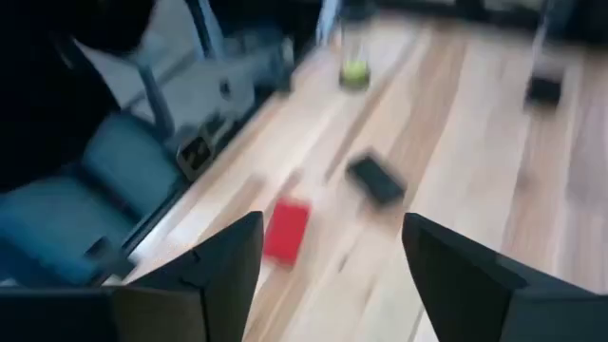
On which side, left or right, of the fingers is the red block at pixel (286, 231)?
It's left for the red block at pixel (286, 231).
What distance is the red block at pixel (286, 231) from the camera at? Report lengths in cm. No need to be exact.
It's 30cm away.
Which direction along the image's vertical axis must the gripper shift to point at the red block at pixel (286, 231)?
Shift down, then it points at the red block at pixel (286, 231).
